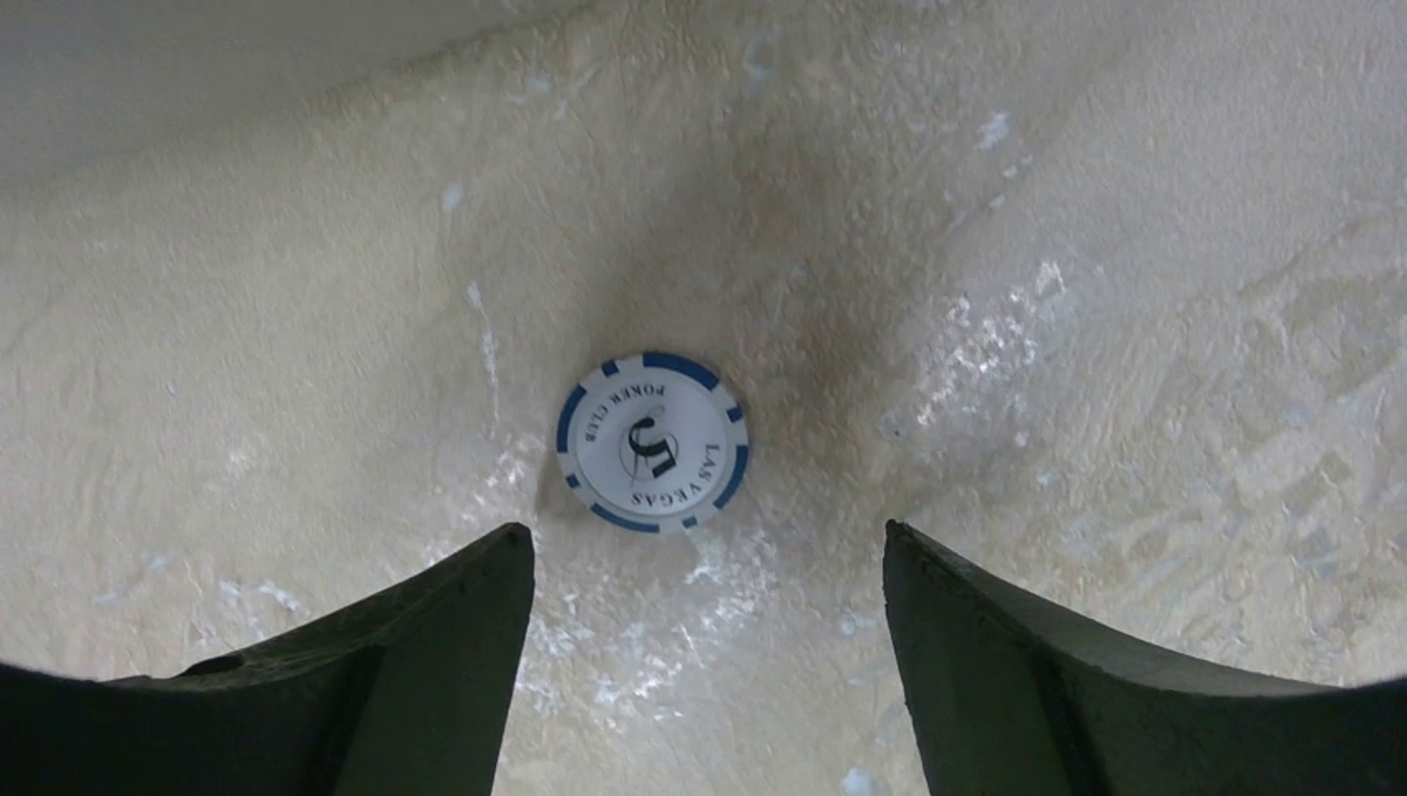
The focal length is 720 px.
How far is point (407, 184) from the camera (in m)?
0.135
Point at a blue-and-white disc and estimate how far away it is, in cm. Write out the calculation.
Pixel: (652, 430)
Edges: (556, 441), (747, 441)
Size in the image = 747 - 556 = 191 px
Physical size ≈ 4.0 cm
Depth = focal length · physical size / size in the image = 720 · 4.0 / 191 = 15.1 cm
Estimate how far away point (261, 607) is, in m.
0.170
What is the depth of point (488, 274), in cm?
14.1
